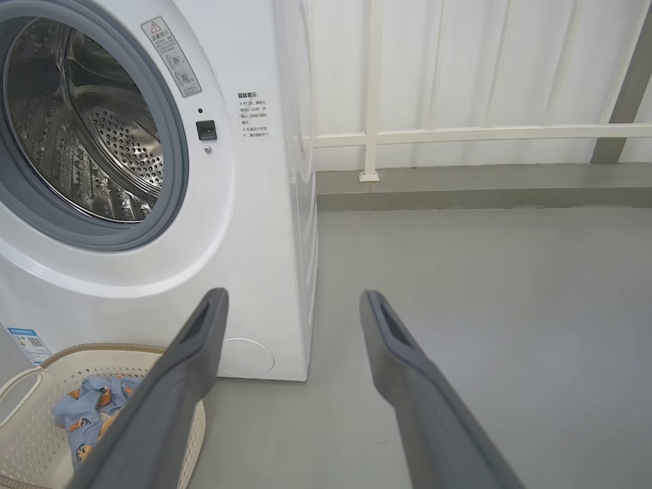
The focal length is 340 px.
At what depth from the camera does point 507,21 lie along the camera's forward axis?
0.999 metres

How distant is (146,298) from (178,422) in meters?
0.490

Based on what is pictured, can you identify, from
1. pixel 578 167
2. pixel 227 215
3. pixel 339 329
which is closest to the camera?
pixel 227 215

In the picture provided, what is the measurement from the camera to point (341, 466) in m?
0.487

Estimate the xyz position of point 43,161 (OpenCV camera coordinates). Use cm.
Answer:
(-43.2, -12.8, 45.5)

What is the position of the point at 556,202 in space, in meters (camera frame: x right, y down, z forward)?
(0.741, -0.137, 1.169)

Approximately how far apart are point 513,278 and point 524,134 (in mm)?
554

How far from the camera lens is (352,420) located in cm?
54.4

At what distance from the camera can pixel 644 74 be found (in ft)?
3.455

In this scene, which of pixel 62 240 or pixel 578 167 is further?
pixel 578 167

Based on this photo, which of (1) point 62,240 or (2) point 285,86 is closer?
(2) point 285,86

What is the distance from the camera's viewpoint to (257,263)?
43.9 cm

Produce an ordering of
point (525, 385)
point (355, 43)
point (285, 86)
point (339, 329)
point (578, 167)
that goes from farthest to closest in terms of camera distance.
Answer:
point (578, 167)
point (355, 43)
point (339, 329)
point (525, 385)
point (285, 86)

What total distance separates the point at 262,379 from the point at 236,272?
235mm

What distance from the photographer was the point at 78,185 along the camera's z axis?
1.613 ft

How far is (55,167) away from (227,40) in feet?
1.231

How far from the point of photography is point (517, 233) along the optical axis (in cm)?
105.0

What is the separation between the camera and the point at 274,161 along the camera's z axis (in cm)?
36.6

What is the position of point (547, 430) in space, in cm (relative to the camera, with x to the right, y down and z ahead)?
(33.2, 28.2, 53.8)

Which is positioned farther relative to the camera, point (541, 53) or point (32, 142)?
point (541, 53)

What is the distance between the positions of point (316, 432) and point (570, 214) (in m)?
1.063

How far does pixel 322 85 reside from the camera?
1.094m

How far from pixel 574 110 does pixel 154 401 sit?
1.427m
